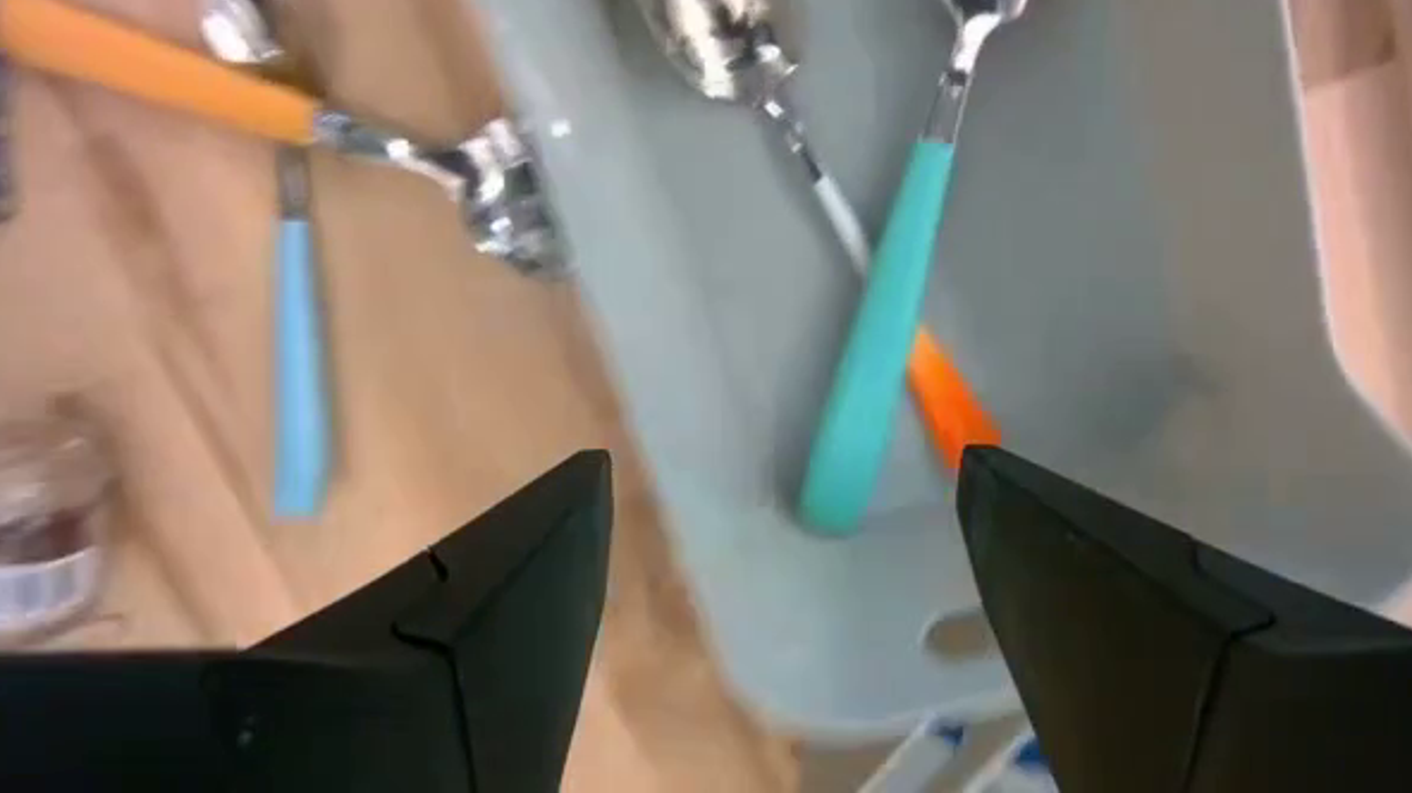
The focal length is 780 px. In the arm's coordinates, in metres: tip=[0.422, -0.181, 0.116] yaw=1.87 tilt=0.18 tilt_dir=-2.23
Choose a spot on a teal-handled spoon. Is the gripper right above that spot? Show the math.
Teal-handled spoon: at (899, 292)
Going straight down, the gripper lands at: (811, 341)
Gap right in the image ≈ 0.022 m
Gap up in the image ≈ 0.015 m
Image right, in the arm's axes = (cos(yaw), sin(yaw)) = (cos(1.87), sin(1.87)) = (-0.295, 0.956)
Image up, in the arm's axes = (-sin(yaw), cos(yaw)) = (-0.956, -0.295)
Move = gap right × image right + gap up × image up = 0.022 × (-0.295, 0.956) + 0.015 × (-0.956, -0.295) = (-0.021, 0.017) m
New position = tip + move = (0.422, -0.181) + (-0.021, 0.017) = (0.401, -0.164) m
Length of the move = √((-0.021)² + 0.017²) = 0.027 m
Lined up (within 0.02 m)? 0.027 ≥ 0.02, so no
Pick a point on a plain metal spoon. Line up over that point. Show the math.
Plain metal spoon: at (691, 3)
Going straight down, the gripper lands at: (811, 341)
Gap right in the image ≈ -0.029 m
Gap up in the image ≈ 0.084 m
Image right, in the arm's axes = (cos(yaw), sin(yaw)) = (cos(1.87), sin(1.87)) = (-0.295, 0.956)
Image up, in the arm's axes = (-sin(yaw), cos(yaw)) = (-0.956, -0.295)
Move = gap right × image right + gap up × image up = -0.029 × (-0.295, 0.956) + 0.084 × (-0.956, -0.295) = (-0.072, -0.053) m
New position = tip + move = (0.422, -0.181) + (-0.072, -0.053) = (0.350, -0.234) m
Length of the move = √((-0.072)² + (-0.053)²) = 0.089 m
Lined up to begin with (within 0.02 m)? 0.089 ≥ 0.02, so no
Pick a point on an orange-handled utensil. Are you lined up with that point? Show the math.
Orange-handled utensil: at (173, 82)
Going straight down, the gripper lands at: (811, 341)
Gap right in the image ≈ -0.172 m
Gap up in the image ≈ 0.069 m
Image right, in the arm's axes = (cos(yaw), sin(yaw)) = (cos(1.87), sin(1.87)) = (-0.295, 0.956)
Image up, in the arm's axes = (-sin(yaw), cos(yaw)) = (-0.956, -0.295)
Move = gap right × image right + gap up × image up = -0.172 × (-0.295, 0.956) + 0.069 × (-0.956, -0.295) = (-0.015, -0.185) m
New position = tip + move = (0.422, -0.181) + (-0.015, -0.185) = (0.407, -0.366) m
Length of the move = √((-0.015)² + (-0.185)²) = 0.186 m
Lined up (within 0.02 m)? 0.186 ≥ 0.02, so no
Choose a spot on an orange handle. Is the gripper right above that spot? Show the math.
Orange handle: at (947, 402)
Going straight down, the gripper lands at: (811, 341)
Gap right in the image ≈ 0.038 m
Gap up in the image ≈ -0.016 m
Image right, in the arm's axes = (cos(yaw), sin(yaw)) = (cos(1.87), sin(1.87)) = (-0.295, 0.956)
Image up, in the arm's axes = (-sin(yaw), cos(yaw)) = (-0.956, -0.295)
Move = gap right × image right + gap up × image up = 0.038 × (-0.295, 0.956) + (-0.016) × (-0.956, -0.295) = (0.004, 0.041) m
New position = tip + move = (0.422, -0.181) + (0.004, 0.041) = (0.426, -0.140) m
Length of the move = √(0.004² + 0.041²) = 0.041 m
Lined up (within 0.02 m)? 0.041 ≥ 0.02, so no
